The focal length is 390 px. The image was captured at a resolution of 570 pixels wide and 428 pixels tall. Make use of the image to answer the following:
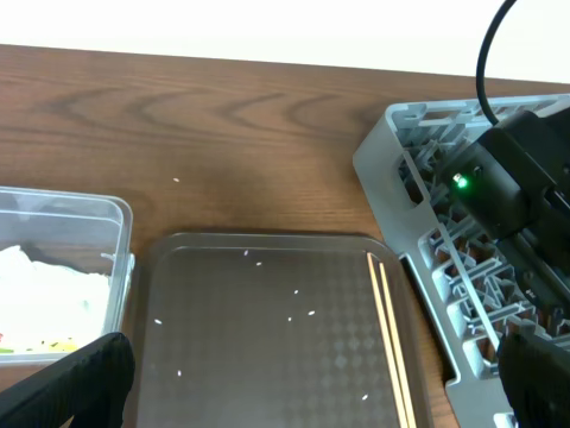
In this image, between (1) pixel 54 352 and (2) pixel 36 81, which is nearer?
(1) pixel 54 352

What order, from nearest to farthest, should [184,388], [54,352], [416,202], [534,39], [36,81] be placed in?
1. [54,352]
2. [184,388]
3. [416,202]
4. [36,81]
5. [534,39]

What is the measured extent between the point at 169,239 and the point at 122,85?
0.23 m

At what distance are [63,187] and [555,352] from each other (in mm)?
476

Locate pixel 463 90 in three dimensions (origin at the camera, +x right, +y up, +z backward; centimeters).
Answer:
(32.3, 22.2, -67.0)

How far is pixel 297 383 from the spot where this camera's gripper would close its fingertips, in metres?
0.33

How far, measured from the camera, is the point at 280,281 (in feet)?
1.43

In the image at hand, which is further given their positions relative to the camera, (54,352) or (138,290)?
(138,290)

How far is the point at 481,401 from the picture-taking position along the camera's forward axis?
1.209 ft

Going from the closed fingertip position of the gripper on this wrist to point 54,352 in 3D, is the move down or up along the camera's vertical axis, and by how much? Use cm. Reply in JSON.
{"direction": "down", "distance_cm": 8.4}

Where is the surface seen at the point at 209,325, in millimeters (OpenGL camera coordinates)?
(-76, -113, -401)

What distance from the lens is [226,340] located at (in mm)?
397

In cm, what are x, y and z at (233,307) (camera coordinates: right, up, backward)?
(-5.4, -9.9, -41.4)

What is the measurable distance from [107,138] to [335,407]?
40.0 centimetres

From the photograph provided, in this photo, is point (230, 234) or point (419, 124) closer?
point (230, 234)

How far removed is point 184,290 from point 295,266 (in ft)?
0.40

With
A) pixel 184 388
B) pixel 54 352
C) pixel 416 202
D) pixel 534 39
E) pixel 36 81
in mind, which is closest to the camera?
pixel 54 352

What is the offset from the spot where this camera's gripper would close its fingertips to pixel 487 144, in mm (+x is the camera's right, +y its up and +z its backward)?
(118, 77, -132)

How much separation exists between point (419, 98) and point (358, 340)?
426mm

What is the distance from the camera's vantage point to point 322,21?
550 mm

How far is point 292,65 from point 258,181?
0.733ft

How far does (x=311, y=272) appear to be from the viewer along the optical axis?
44.9 centimetres

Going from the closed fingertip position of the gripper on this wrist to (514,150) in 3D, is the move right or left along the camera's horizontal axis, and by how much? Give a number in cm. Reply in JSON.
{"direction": "right", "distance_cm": 12.9}

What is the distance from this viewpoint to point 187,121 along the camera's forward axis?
0.52 meters

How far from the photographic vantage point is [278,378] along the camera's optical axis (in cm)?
39.0

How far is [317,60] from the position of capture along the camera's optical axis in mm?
611

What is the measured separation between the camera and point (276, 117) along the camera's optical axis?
55.1 cm
